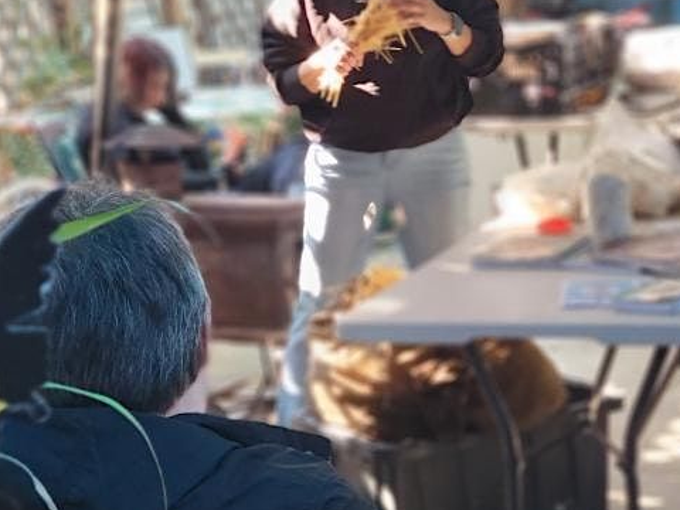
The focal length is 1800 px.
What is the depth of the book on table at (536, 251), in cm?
397.7
